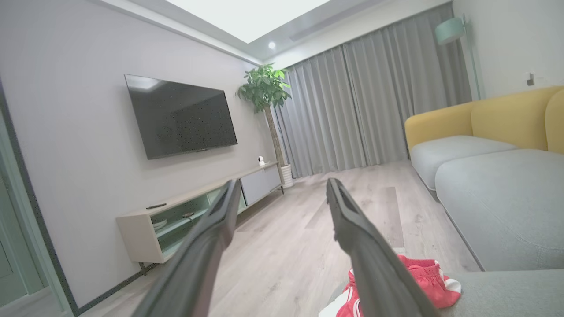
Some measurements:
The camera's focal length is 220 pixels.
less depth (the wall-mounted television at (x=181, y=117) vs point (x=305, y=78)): The wall-mounted television at (x=181, y=117).
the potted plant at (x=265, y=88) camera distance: 3.2 metres.
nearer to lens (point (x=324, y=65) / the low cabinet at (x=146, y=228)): The low cabinet at (x=146, y=228).
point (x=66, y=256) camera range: 1.3 metres.
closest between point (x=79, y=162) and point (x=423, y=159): Point (x=79, y=162).
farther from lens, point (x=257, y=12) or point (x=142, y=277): Point (x=257, y=12).
